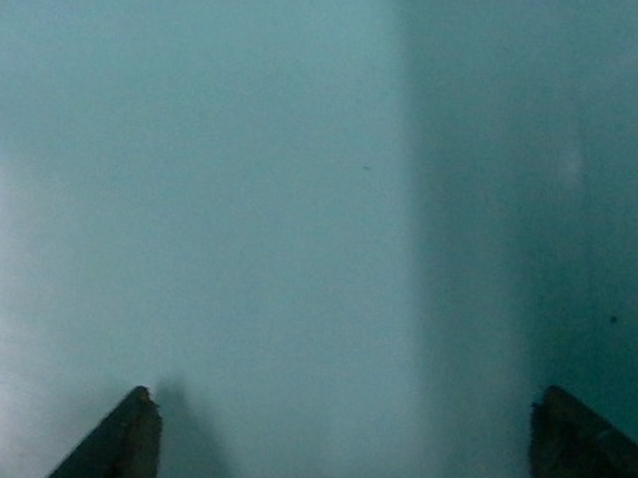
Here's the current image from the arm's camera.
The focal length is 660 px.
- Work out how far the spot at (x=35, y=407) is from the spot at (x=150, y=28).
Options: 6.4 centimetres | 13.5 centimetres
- 6.4 centimetres
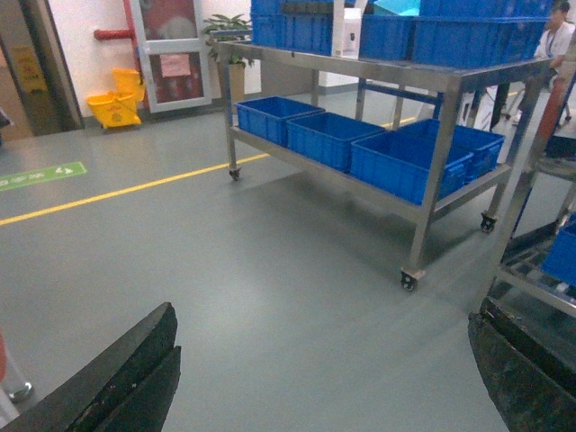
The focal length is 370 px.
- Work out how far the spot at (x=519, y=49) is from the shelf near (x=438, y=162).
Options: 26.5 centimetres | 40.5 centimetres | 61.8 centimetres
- 61.8 centimetres
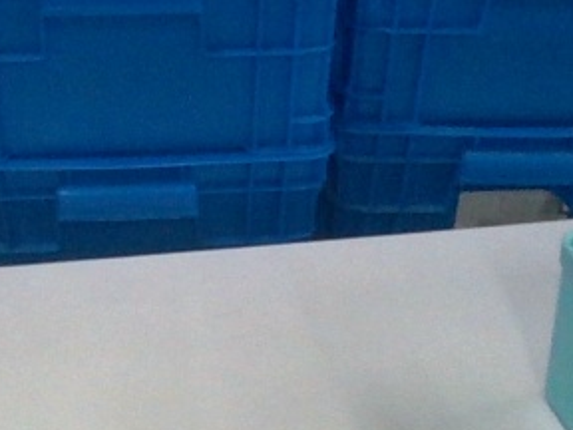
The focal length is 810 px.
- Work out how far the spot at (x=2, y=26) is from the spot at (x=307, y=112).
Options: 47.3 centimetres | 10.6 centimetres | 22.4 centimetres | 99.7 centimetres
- 22.4 centimetres
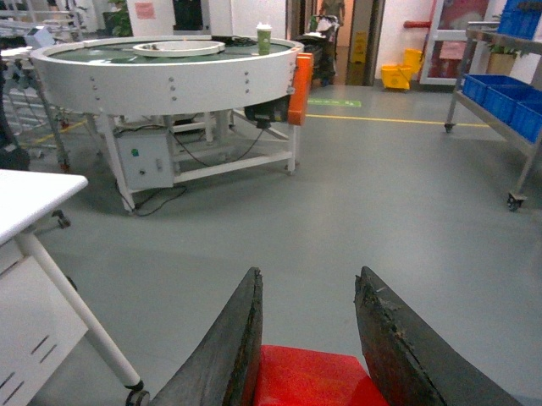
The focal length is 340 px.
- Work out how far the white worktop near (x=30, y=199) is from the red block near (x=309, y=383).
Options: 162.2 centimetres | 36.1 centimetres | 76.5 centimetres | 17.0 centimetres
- 76.5 centimetres
